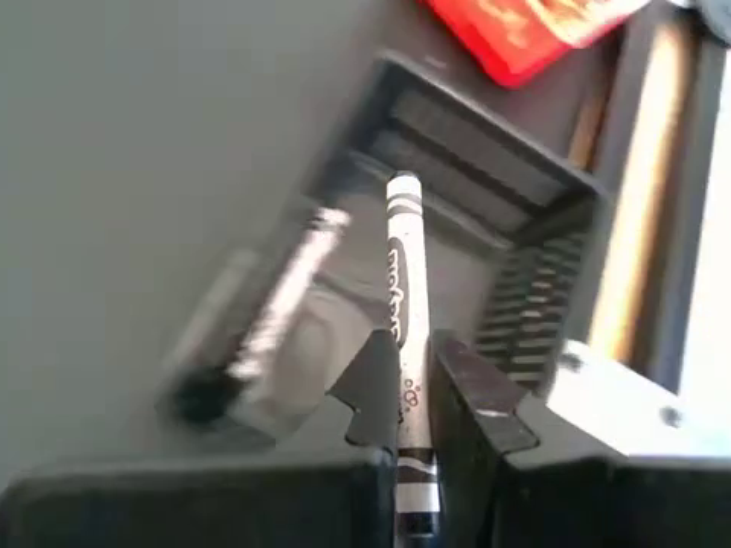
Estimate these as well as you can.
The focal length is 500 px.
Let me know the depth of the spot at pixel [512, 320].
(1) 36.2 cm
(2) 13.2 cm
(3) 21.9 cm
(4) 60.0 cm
3
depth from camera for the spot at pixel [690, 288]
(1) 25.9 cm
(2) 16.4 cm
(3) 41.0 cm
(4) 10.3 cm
1
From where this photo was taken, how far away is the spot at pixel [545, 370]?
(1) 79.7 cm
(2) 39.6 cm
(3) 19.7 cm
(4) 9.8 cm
3
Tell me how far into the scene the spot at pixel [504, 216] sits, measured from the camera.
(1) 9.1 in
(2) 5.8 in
1
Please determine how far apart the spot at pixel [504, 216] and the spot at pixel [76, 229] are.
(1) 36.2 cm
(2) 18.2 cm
2
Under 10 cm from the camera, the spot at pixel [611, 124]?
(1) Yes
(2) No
2
